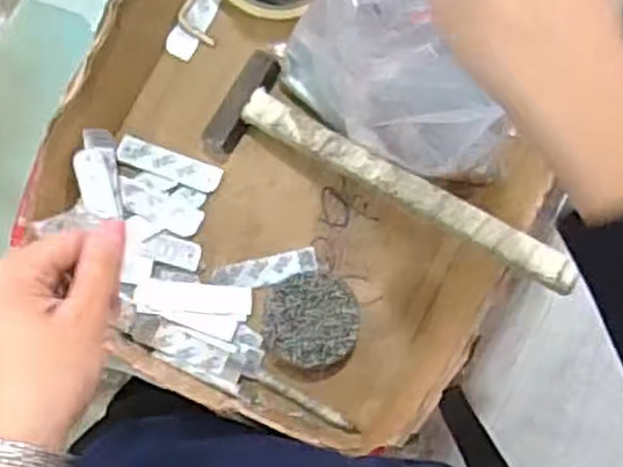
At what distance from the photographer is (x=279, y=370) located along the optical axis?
0.503 meters

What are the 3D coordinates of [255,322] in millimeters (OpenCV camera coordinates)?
(-34, 55, 503)

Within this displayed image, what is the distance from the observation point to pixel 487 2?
11.47 inches

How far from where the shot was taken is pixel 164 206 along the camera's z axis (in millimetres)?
503

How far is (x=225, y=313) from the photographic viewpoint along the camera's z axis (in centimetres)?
50.2

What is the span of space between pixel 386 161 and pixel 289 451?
171mm

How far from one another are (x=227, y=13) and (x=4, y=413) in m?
0.287

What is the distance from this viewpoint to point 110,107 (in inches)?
19.61

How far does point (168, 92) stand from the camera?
1.709ft

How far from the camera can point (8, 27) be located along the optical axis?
51.8 cm

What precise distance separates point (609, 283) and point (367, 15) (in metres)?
0.225

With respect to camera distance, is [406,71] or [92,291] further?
[406,71]

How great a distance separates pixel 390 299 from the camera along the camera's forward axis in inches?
19.95

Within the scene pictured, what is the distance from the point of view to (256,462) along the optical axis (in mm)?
414

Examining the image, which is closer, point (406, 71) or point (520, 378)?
point (406, 71)

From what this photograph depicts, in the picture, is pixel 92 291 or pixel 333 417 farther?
pixel 333 417

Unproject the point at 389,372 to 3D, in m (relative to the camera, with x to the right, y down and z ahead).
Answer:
(0.048, 0.086, 0.500)

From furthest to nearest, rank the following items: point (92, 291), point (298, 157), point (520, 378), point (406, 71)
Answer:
1. point (520, 378)
2. point (298, 157)
3. point (406, 71)
4. point (92, 291)

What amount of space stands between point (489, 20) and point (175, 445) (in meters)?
0.282

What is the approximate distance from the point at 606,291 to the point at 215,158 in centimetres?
27.8

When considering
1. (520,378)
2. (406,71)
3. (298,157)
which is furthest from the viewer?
(520,378)

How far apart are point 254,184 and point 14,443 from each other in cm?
22.5

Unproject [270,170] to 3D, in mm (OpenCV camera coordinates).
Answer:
(-25, -39, 512)
